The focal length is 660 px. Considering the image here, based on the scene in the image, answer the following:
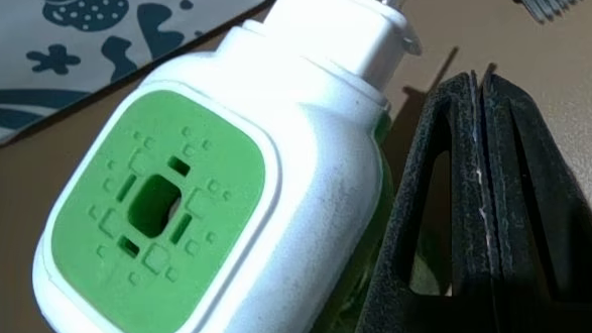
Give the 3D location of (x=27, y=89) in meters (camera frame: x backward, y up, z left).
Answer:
(-0.250, 0.028, 0.093)

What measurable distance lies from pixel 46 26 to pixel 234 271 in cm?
15.4

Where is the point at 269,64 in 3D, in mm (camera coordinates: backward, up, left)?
(-121, 19, 4)

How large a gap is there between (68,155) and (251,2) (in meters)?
0.091

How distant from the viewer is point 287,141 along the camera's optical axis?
0.110 metres

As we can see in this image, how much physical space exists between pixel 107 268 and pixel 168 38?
137 mm

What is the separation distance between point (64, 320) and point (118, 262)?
0.047ft

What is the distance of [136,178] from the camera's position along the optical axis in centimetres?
12.0

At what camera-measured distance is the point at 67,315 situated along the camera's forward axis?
0.396 ft

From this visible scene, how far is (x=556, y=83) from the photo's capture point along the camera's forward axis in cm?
17.0

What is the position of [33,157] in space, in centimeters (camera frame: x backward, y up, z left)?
(-26.9, 0.4, 9.7)

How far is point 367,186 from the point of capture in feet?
0.373

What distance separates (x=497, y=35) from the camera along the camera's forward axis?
0.602 ft

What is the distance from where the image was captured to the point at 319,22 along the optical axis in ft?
0.403

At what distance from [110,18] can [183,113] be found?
0.412 ft

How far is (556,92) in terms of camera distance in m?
0.170

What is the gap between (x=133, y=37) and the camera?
23.7 centimetres

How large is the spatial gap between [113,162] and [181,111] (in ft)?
0.052
